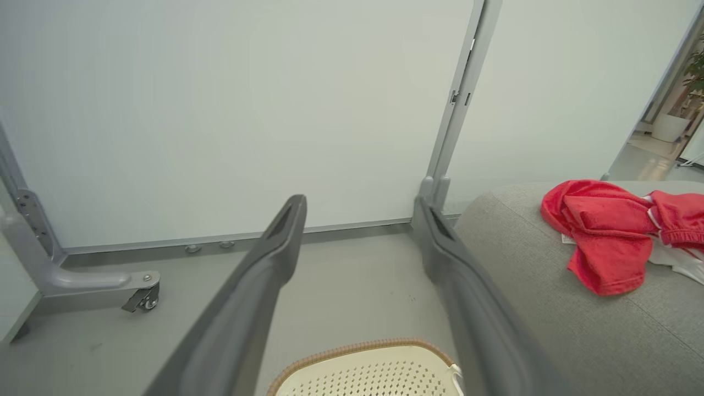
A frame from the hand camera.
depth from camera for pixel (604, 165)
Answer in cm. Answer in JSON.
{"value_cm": 113.0}
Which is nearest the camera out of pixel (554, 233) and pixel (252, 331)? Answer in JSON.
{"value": "pixel (252, 331)"}
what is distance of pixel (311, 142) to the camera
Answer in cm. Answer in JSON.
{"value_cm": 66.8}
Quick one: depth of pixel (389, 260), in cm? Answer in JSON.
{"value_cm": 82.8}
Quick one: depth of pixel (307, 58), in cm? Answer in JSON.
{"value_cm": 57.1}
